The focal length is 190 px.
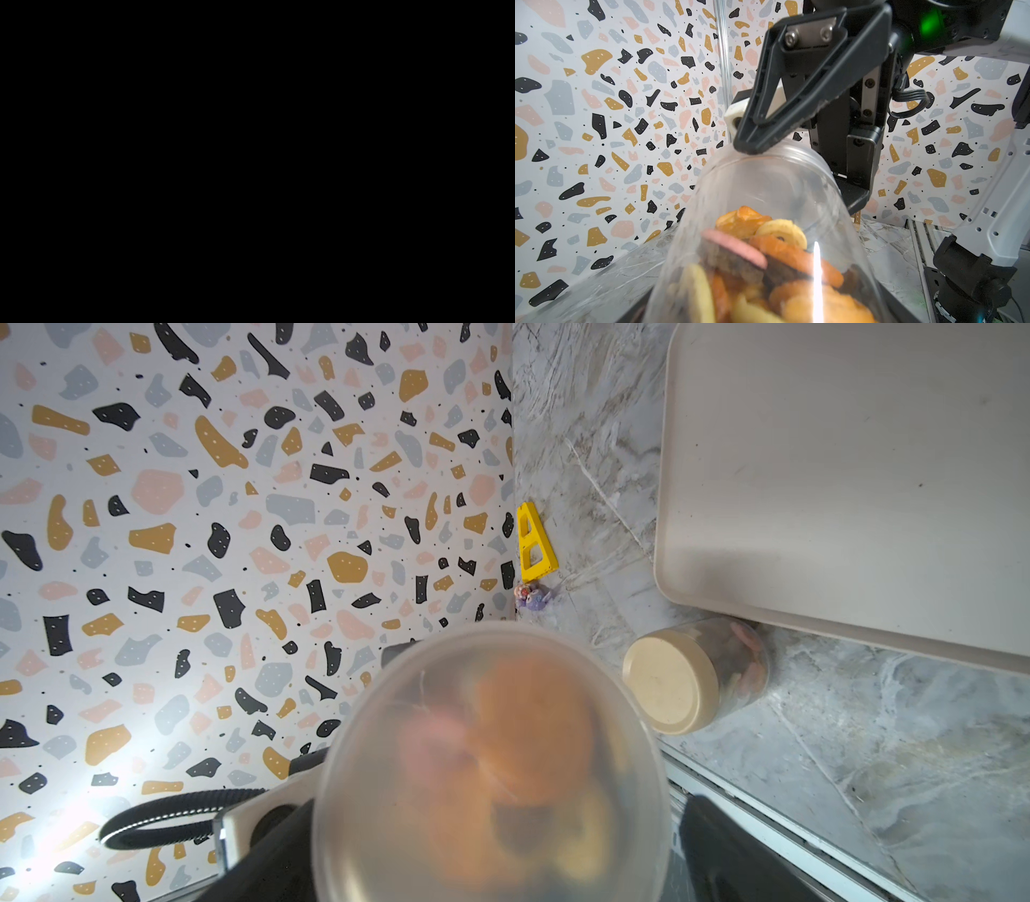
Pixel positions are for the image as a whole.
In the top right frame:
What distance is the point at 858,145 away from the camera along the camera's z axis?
140 millimetres

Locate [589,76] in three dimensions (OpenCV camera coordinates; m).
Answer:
(-0.437, -0.189, 0.441)

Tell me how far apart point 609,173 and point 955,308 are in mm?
829

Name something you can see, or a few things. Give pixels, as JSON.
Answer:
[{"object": "cookies", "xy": [765, 255]}]

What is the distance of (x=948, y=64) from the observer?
507mm

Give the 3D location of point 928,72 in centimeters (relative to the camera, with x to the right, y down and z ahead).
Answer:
(42.8, -22.8, 52.8)

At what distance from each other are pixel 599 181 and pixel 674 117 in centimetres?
27.5

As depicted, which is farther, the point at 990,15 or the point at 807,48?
the point at 990,15

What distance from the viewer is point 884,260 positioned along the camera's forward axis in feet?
1.580

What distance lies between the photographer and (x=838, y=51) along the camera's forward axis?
91 millimetres

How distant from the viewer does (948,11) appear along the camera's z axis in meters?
0.149

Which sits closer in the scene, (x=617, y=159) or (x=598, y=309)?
(x=598, y=309)

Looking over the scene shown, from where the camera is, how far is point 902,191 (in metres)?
0.624

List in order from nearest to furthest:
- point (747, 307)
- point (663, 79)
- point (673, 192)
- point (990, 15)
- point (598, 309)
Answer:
1. point (747, 307)
2. point (990, 15)
3. point (598, 309)
4. point (663, 79)
5. point (673, 192)

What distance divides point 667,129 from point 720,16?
0.465 m

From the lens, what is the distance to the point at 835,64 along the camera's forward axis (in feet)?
0.278

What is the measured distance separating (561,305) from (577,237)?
0.136m

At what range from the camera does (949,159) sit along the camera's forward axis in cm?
54.9
